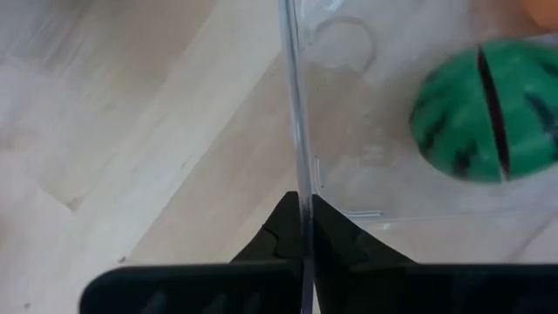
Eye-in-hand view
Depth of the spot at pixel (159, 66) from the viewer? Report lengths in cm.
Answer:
The spot at pixel (159, 66) sits 18 centimeters from the camera.
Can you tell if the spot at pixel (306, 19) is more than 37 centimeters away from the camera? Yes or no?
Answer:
no
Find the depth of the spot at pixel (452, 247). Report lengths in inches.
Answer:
In this image, the depth of the spot at pixel (452, 247) is roughly 7 inches.
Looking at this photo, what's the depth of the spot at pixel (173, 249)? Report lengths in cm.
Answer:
Seen from the camera, the spot at pixel (173, 249) lies at a depth of 19 centimeters.
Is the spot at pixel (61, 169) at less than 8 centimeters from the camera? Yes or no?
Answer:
no
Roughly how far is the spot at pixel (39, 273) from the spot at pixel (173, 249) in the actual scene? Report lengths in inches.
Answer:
The segment joining the spot at pixel (39, 273) and the spot at pixel (173, 249) has a length of 4 inches.
